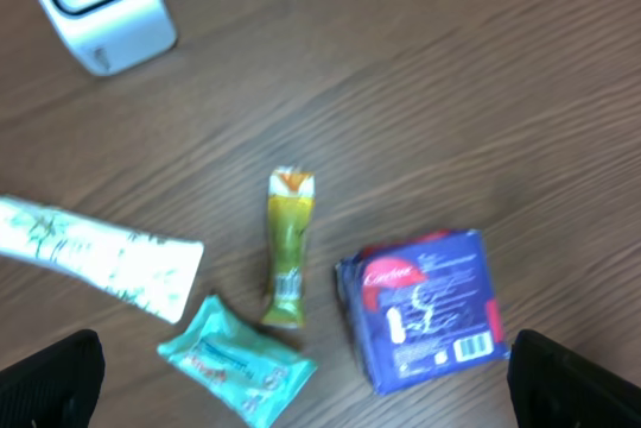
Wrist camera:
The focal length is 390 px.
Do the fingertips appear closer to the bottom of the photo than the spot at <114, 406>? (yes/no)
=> No
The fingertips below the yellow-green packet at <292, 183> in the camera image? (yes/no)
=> Yes
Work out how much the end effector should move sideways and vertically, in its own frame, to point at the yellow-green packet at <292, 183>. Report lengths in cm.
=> 0.4 cm left, then 4.8 cm down
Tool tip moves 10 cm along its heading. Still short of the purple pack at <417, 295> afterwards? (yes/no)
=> Yes
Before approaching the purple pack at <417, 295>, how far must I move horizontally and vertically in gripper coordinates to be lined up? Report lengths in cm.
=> 10.2 cm right, then 13.3 cm down
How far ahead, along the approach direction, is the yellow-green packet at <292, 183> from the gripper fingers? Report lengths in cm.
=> 23.5 cm
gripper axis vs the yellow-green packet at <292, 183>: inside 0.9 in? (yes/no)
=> No
